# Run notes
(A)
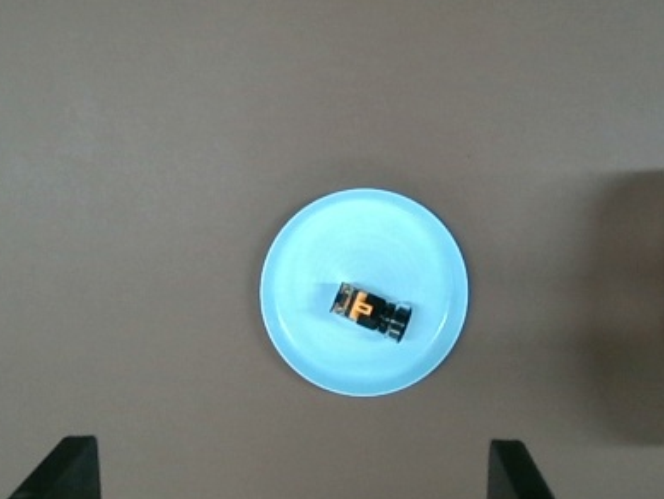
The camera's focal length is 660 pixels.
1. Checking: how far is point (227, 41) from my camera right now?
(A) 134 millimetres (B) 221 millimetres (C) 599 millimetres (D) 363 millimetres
(C) 599 millimetres
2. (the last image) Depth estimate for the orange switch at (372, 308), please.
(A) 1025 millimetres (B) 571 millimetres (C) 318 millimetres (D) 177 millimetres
(B) 571 millimetres
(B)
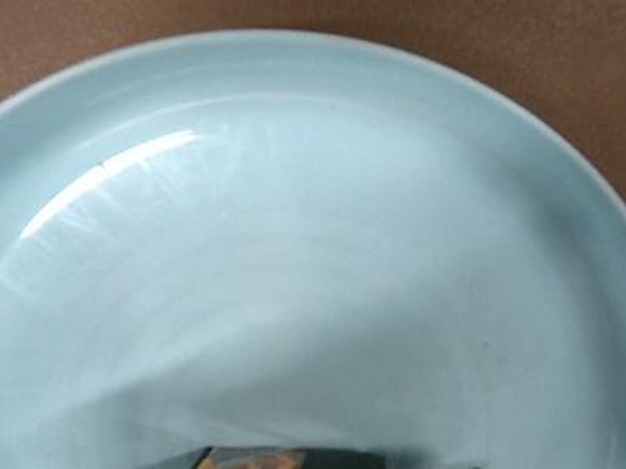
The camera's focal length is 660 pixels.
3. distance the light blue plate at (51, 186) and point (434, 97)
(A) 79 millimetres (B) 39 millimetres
(A) 79 millimetres
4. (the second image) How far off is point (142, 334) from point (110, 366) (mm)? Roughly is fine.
11 millimetres
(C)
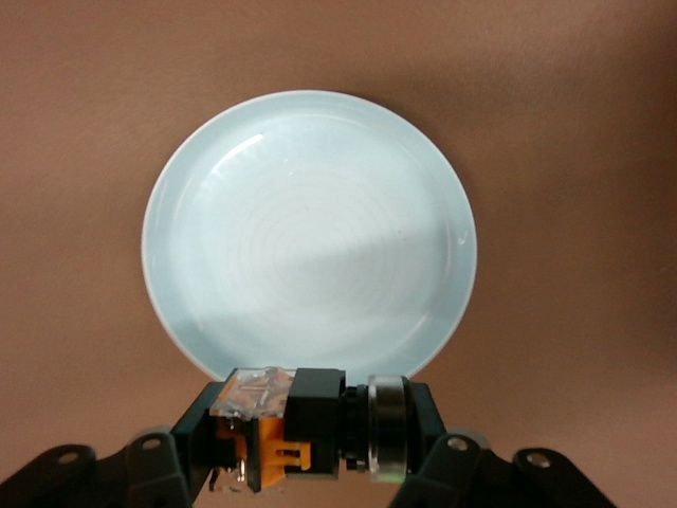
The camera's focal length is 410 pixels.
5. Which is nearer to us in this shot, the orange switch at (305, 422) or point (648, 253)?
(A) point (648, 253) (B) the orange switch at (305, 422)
(B) the orange switch at (305, 422)
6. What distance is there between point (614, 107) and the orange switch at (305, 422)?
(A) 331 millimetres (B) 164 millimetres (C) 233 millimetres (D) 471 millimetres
(C) 233 millimetres
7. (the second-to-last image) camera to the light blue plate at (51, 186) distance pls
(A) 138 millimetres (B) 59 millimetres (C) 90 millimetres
(A) 138 millimetres
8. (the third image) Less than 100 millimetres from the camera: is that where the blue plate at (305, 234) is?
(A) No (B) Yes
(A) No
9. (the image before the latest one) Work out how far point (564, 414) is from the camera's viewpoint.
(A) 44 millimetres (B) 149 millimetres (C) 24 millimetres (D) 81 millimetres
(B) 149 millimetres
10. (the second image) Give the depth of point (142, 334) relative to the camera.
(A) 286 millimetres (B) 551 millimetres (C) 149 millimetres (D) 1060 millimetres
(C) 149 millimetres
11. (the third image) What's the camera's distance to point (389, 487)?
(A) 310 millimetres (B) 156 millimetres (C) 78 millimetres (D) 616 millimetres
(A) 310 millimetres
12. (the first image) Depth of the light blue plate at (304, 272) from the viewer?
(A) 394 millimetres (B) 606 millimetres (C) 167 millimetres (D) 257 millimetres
(B) 606 millimetres
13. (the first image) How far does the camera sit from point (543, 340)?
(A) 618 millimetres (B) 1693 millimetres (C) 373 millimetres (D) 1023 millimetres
(A) 618 millimetres
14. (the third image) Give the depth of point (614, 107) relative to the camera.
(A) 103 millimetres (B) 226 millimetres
(B) 226 millimetres
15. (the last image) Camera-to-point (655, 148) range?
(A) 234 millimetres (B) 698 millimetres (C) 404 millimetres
(A) 234 millimetres
